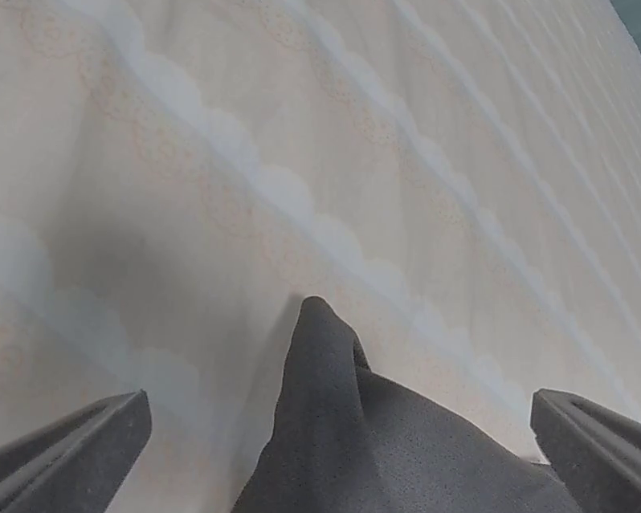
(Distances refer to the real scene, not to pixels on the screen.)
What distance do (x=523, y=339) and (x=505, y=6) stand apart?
293 millimetres

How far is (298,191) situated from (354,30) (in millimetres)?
97

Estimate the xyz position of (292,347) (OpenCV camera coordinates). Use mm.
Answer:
(-10, 31, 143)

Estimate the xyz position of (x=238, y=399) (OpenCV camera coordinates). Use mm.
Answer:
(-26, 46, 130)

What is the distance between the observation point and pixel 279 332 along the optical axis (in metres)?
0.14

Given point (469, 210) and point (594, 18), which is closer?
point (469, 210)

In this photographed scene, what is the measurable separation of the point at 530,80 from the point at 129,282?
0.34 meters

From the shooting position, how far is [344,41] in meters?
0.18

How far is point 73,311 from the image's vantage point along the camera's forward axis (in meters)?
0.10

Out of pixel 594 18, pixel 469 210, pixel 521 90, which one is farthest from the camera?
pixel 594 18

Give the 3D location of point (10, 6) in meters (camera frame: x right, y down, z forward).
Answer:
(-0.100, -0.075, 0.099)

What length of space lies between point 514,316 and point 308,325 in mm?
142

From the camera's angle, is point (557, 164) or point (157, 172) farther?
point (557, 164)

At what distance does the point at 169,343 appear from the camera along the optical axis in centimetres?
12.0

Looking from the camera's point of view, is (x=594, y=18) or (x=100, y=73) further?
(x=594, y=18)

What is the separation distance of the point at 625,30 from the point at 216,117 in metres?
1.17

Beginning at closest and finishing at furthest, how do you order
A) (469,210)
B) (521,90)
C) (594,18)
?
(469,210) < (521,90) < (594,18)

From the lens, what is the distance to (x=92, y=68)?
11.5 centimetres

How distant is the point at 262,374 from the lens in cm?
13.6

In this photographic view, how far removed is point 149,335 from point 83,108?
0.07 m

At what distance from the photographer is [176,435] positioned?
0.12m

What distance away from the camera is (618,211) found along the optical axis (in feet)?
1.27

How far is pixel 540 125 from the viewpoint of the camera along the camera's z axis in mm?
299
